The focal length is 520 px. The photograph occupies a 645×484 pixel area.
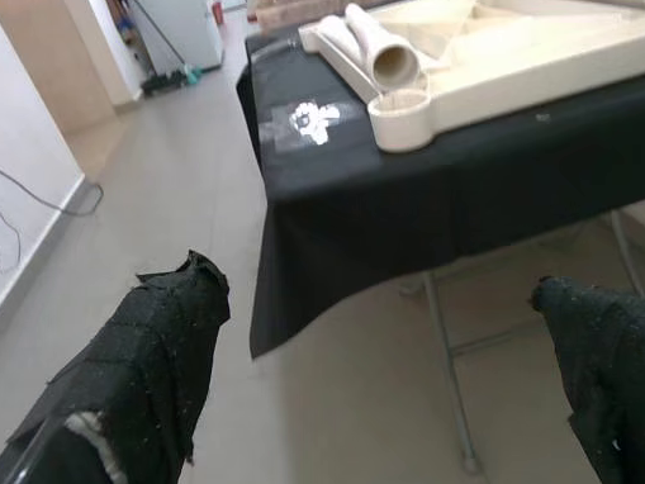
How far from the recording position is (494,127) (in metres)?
0.449

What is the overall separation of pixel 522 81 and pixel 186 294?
44.4 centimetres

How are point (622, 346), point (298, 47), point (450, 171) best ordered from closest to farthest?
point (622, 346) → point (450, 171) → point (298, 47)

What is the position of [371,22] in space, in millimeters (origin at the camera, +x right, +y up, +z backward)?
(64, 280, -644)

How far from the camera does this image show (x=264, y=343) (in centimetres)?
44.3

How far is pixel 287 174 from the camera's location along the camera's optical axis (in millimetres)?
475

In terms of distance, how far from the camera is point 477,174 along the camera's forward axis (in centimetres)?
43.9

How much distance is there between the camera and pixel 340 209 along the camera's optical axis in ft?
1.453

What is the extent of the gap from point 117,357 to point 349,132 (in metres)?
0.473

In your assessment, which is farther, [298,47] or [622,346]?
[298,47]

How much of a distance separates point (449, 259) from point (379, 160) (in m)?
0.115

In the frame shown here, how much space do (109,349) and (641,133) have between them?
49.1 centimetres

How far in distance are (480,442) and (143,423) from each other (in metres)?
1.005

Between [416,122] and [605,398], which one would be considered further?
[416,122]

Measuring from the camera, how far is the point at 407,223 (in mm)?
455

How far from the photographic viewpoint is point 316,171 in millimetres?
464

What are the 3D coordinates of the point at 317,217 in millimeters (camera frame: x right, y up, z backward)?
(-3, 21, -443)

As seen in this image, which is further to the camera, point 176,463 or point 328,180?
point 328,180

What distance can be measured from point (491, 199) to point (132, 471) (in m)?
0.427

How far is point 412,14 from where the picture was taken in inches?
33.93

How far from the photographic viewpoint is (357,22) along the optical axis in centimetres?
68.3

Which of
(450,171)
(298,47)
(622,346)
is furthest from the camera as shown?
(298,47)

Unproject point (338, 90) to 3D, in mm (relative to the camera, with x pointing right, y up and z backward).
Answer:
(22, 192, -651)
